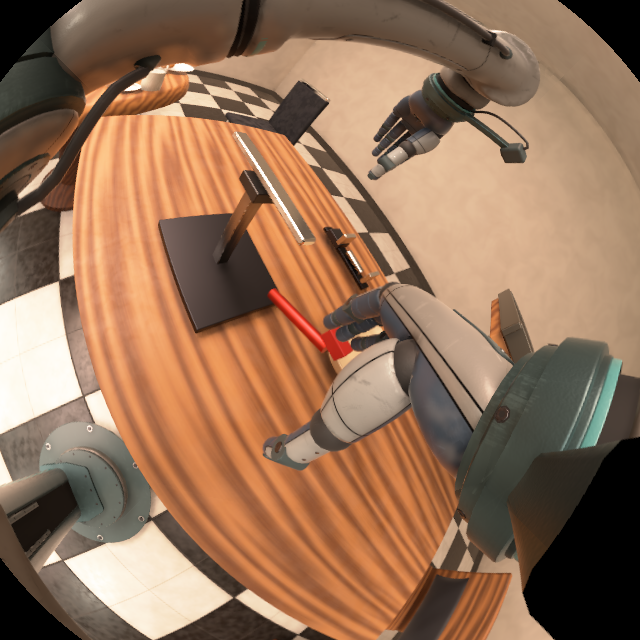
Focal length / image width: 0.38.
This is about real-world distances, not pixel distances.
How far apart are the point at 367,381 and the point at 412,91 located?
4.563 meters

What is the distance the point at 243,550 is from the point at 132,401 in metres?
0.284

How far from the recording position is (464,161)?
2449 millimetres

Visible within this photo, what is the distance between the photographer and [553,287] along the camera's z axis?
7.102ft

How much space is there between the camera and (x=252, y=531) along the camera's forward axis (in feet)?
0.865

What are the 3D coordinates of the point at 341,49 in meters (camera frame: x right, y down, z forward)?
(0.431, -5.422, 2.572)

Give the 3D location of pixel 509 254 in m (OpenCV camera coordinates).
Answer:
(2.611, -0.902, 2.504)

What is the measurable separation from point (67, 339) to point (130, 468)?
2.098 feet

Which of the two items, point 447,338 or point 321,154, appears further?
point 321,154

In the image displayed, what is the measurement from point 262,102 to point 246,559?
524.2 centimetres

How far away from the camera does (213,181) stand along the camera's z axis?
20.03 inches

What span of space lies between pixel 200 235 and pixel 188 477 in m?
0.422

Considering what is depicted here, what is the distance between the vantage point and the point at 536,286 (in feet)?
7.697

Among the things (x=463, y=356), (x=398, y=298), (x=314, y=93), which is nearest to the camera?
(x=463, y=356)

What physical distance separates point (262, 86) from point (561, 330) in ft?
24.603

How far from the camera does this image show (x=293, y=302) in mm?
515

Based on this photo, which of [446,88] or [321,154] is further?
[321,154]

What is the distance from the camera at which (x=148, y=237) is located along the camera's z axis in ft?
1.160

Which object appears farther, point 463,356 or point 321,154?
point 321,154

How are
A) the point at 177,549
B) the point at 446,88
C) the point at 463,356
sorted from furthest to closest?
the point at 177,549, the point at 446,88, the point at 463,356

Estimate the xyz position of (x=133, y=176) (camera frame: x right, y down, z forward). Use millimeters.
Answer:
(-427, -329, 362)

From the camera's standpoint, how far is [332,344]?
35.0 centimetres

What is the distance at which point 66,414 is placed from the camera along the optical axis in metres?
0.542
